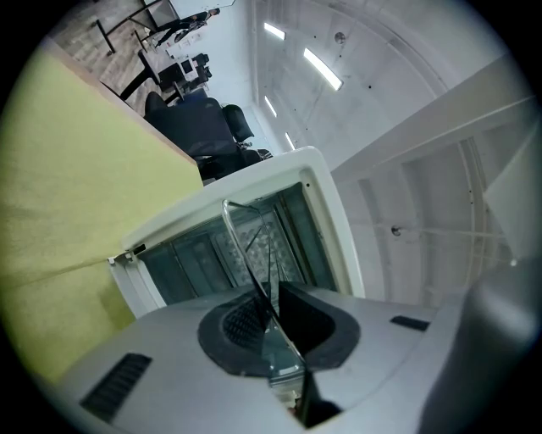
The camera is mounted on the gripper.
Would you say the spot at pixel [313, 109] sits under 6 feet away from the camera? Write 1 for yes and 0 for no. 0
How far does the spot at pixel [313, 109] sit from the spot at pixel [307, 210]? Best guess: 14.1 feet.
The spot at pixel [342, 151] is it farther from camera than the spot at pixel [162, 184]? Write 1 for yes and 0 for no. 1
